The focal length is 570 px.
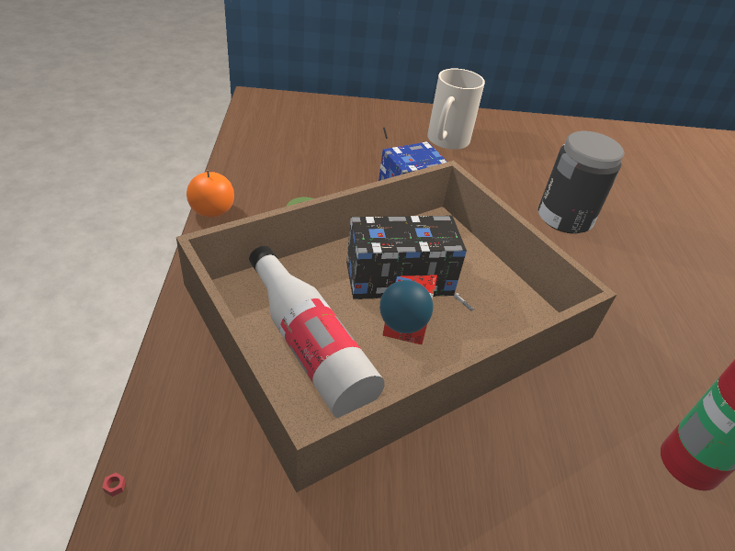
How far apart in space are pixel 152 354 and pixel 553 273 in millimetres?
477

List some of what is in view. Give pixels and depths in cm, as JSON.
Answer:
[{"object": "ball", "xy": [406, 307], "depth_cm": 58.0}, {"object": "bottle", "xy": [317, 338], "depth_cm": 57.4}, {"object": "box", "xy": [403, 253], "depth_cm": 65.5}, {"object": "mug", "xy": [455, 107], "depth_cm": 93.4}]

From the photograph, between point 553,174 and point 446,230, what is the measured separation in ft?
0.749

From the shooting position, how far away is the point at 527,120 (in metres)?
1.091

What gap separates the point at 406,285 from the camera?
592 millimetres

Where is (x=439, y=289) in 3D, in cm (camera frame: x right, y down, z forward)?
(8.9, 1.8, 70.7)

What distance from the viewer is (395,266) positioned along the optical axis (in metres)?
0.669

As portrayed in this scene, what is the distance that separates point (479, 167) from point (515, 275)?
263mm

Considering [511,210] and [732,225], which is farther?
[732,225]

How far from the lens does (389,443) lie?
56.1 cm

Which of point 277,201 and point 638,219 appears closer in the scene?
point 277,201

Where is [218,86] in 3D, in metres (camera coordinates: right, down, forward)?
(-0.649, -0.820, 2.483)

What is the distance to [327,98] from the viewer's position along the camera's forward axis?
1.077 metres

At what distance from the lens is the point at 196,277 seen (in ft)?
2.012

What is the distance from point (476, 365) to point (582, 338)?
0.190 m

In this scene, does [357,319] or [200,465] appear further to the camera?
[357,319]

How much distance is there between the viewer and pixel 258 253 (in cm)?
67.7

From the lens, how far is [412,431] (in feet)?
1.882
